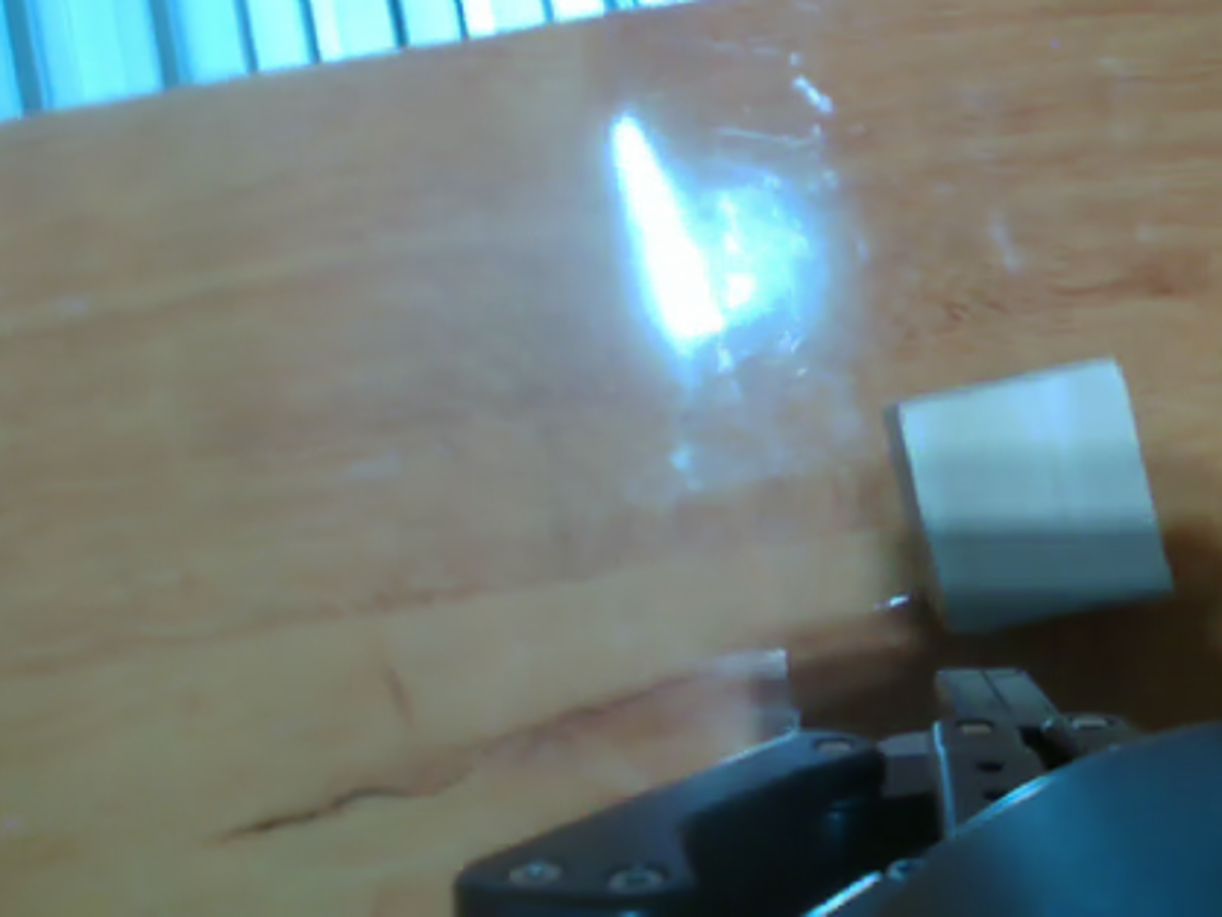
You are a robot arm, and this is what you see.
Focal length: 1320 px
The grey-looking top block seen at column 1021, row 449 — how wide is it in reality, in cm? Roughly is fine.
I'd put it at 6 centimetres.
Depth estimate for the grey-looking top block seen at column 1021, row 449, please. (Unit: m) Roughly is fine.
0.34 metres.
